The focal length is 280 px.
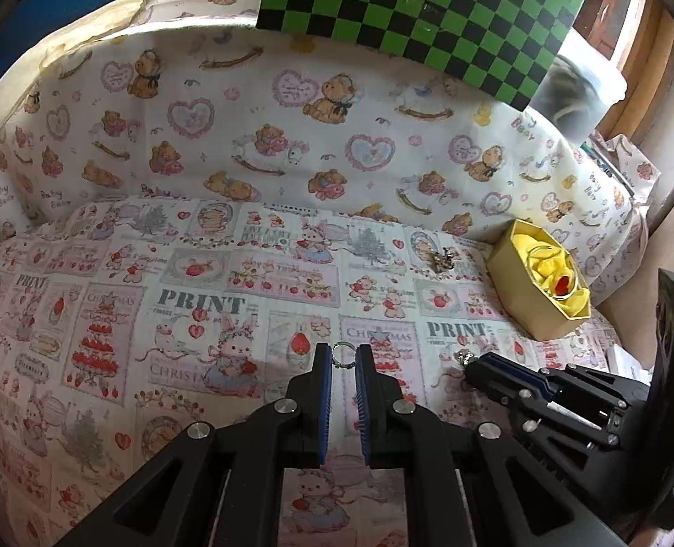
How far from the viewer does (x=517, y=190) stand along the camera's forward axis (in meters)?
0.213

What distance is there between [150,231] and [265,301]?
0.107 meters

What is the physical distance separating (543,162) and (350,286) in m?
0.205

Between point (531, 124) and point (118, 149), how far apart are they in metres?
0.324

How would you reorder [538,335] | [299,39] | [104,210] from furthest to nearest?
[538,335]
[104,210]
[299,39]

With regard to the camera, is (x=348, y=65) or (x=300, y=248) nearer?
(x=348, y=65)

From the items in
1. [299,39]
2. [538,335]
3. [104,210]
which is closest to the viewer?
[299,39]

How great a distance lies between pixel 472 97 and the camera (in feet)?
0.484

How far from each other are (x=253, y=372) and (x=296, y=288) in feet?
0.197

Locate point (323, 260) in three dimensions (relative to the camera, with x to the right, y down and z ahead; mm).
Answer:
(-9, -9, 195)

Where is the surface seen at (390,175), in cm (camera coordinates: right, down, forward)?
(4.1, -7.6, 20.7)

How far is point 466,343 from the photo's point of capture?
0.183m

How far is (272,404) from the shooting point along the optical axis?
7.9cm

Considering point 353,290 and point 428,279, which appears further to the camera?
point 428,279

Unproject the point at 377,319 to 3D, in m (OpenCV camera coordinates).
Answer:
(0.026, 0.029, 0.176)

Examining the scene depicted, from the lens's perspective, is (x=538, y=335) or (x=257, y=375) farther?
(x=538, y=335)

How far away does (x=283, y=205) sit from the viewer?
0.719 ft

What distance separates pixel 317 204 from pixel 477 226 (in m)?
0.156

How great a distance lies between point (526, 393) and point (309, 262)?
0.524ft

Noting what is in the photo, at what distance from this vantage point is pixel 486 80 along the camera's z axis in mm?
121

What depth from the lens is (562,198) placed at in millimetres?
215

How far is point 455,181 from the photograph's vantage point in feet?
0.685

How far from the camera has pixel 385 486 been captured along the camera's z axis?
0.368ft
